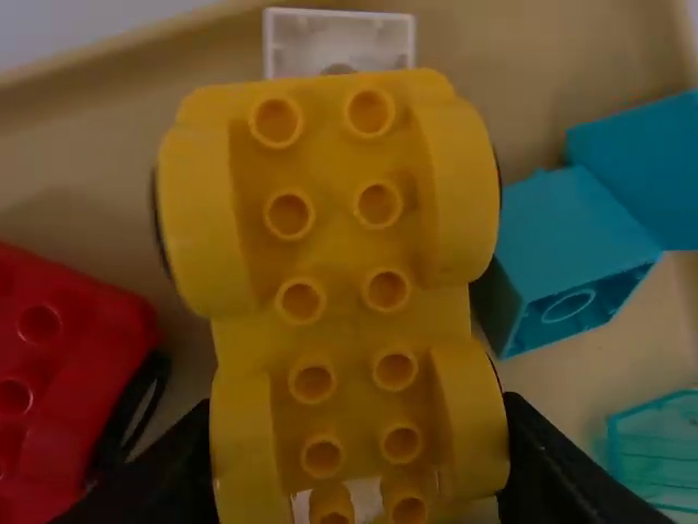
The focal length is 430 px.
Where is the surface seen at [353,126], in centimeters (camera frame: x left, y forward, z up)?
(0.1, 6.7, 2.2)

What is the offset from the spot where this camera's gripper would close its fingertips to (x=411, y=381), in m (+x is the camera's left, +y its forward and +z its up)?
(-0.009, -0.021, 0.014)

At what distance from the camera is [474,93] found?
0.354ft

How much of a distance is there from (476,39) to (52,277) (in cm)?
11.3

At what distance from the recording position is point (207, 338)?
10.8cm

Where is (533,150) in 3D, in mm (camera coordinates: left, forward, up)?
(-46, 111, 30)

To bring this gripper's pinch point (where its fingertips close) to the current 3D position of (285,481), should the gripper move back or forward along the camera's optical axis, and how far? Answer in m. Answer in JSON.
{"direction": "back", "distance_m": 0.021}

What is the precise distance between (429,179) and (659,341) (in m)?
0.103

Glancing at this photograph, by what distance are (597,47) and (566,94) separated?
0.56 inches

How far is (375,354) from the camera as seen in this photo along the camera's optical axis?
0.074m

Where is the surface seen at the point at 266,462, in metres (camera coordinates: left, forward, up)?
(0.015, 0.068, -0.031)

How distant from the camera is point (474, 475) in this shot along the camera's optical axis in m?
0.071

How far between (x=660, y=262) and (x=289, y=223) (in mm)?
110

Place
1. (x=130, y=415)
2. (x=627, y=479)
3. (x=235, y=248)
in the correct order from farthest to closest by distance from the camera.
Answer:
(x=627, y=479), (x=130, y=415), (x=235, y=248)

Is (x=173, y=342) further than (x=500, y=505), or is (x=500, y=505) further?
(x=173, y=342)

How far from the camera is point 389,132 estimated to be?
68mm

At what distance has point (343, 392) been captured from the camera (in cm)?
7.5

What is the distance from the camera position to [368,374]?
0.075 metres

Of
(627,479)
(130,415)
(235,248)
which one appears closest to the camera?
(235,248)

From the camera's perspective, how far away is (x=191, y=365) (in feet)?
0.355

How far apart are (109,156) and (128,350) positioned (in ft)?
0.149

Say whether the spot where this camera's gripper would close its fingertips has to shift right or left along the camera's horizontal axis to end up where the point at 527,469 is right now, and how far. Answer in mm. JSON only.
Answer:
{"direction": "right", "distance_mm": 24}

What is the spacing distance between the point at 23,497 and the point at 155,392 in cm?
3.0

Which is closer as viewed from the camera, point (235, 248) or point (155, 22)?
point (235, 248)

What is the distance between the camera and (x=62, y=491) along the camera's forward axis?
84 mm

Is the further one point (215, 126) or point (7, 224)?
point (7, 224)

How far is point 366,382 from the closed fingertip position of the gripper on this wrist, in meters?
0.024
